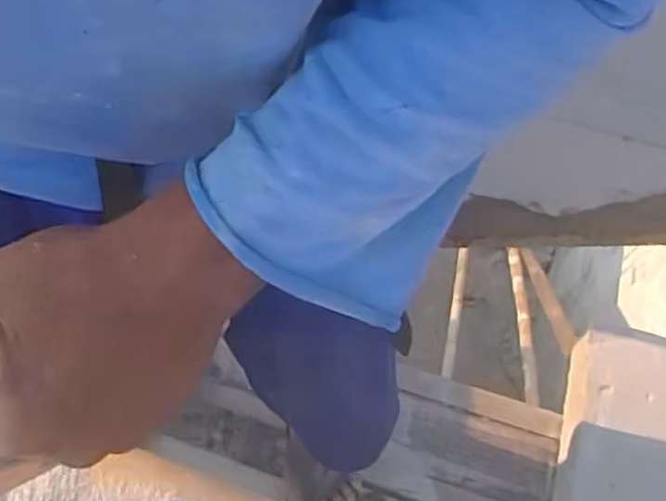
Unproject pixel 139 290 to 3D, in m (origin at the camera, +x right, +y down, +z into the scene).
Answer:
(-0.067, 0.013, 0.245)

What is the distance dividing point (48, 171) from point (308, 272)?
0.636 ft

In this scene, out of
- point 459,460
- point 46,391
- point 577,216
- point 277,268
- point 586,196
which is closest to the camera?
point 46,391

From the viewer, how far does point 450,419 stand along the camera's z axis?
109.1 cm

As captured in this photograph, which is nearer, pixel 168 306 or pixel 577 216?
pixel 168 306

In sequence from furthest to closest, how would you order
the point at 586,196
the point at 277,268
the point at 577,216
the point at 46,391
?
the point at 577,216 → the point at 586,196 → the point at 277,268 → the point at 46,391

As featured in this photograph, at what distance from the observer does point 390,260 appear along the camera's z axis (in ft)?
0.98

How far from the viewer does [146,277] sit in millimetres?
246

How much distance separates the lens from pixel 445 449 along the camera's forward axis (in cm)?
107.7

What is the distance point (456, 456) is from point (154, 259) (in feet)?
2.96

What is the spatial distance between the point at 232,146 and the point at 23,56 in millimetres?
78

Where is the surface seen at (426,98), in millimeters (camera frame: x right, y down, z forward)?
(31, -52, 239)

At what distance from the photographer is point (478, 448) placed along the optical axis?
1078 mm

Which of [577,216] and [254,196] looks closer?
[254,196]

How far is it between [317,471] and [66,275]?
0.82m

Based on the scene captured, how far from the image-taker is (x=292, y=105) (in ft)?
0.82

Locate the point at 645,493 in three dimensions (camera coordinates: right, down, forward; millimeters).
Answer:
(379, 291, 954)

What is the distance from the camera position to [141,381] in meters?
0.24

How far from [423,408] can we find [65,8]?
0.95 m

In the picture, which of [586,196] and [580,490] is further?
[580,490]

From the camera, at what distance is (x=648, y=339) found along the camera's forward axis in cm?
108.9

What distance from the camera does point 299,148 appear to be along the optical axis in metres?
0.24
